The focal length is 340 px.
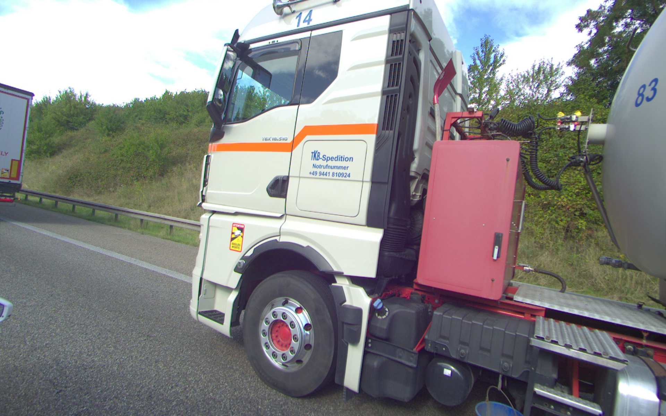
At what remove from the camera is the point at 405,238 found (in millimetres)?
2578

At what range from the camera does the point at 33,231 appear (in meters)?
10.1

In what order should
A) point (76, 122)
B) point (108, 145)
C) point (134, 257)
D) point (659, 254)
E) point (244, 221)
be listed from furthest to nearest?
point (76, 122)
point (108, 145)
point (134, 257)
point (244, 221)
point (659, 254)

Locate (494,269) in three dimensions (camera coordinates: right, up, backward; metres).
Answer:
(1.09, -0.35, -2.34)

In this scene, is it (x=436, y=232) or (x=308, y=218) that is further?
(x=308, y=218)

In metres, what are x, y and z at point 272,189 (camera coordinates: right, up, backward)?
(-0.55, 0.24, -3.04)

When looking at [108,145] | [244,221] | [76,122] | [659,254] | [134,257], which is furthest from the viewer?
[76,122]

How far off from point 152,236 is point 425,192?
11778 mm

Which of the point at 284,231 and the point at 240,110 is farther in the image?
the point at 240,110

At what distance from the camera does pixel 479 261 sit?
2404 mm

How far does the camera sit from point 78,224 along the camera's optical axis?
12767mm

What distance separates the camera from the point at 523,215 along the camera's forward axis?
2280 millimetres

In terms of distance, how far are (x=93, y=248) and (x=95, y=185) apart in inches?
743

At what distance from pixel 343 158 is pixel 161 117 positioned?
47.1 meters

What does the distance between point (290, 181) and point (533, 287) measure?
250 centimetres

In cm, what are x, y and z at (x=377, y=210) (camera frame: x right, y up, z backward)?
(32, 4, -249)

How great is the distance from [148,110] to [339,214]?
4927 cm

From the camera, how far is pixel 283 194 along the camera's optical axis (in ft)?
9.79

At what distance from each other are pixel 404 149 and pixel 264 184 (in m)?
1.31

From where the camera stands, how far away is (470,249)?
2.42 meters

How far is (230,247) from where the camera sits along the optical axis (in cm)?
322

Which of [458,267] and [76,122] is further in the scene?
[76,122]

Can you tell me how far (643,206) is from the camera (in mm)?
2307
